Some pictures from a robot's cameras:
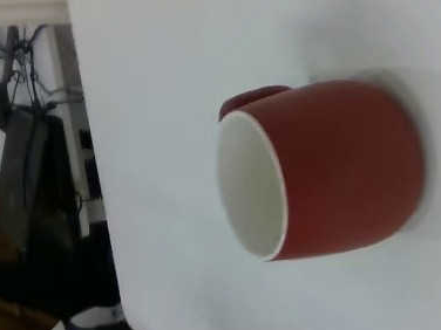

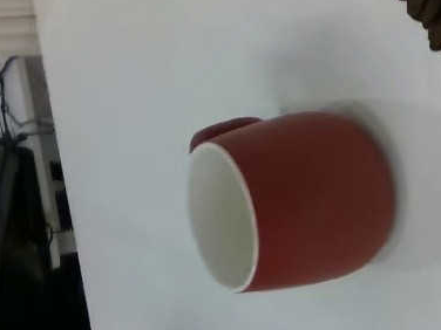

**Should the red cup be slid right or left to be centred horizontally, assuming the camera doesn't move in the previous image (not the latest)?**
left

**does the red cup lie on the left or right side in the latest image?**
right

